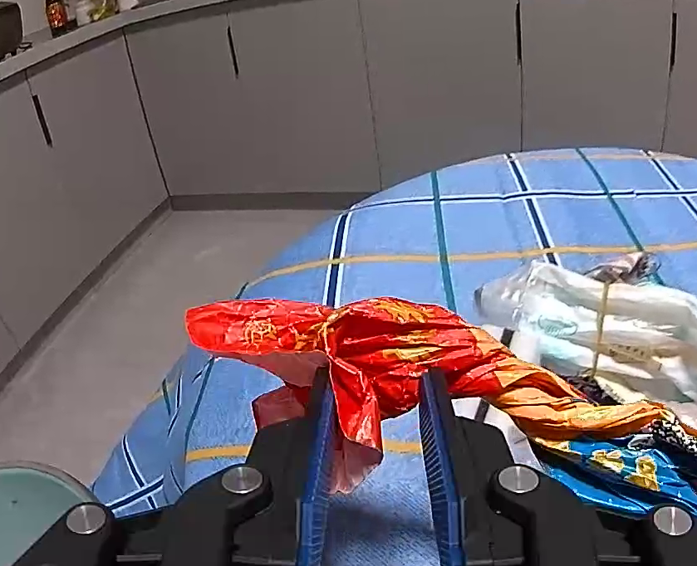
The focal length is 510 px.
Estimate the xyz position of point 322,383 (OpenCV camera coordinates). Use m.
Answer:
(-0.006, 0.022, 0.113)

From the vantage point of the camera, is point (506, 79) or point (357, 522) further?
point (506, 79)

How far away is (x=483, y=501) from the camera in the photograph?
0.08 metres

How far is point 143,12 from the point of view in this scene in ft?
4.57

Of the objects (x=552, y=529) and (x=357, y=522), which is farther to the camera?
(x=357, y=522)

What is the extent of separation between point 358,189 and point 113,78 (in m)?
0.90

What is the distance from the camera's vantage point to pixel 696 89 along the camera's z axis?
1.10 m

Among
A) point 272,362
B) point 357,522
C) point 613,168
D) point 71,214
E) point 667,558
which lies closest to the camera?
point 667,558

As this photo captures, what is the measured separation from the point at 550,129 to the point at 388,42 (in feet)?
1.69

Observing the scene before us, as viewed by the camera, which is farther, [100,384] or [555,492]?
[100,384]

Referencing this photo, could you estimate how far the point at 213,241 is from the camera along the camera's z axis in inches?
65.69

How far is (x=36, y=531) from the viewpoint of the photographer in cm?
30.3

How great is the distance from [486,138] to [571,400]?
1386mm

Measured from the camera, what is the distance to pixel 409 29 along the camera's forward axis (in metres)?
1.25

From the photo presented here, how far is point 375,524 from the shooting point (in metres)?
0.21

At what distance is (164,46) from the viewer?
1460 millimetres

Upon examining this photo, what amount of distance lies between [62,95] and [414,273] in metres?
1.38

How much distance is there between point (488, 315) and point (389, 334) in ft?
0.40

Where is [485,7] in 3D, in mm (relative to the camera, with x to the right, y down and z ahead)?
(350, -712, 1159)

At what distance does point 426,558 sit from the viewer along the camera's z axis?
0.640ft

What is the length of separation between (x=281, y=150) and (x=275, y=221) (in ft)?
0.81

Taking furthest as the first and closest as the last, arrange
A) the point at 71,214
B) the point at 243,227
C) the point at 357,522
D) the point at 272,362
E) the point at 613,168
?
1. the point at 243,227
2. the point at 71,214
3. the point at 613,168
4. the point at 357,522
5. the point at 272,362

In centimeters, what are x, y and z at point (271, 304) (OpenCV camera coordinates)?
(-2.1, 0.6, 13.6)
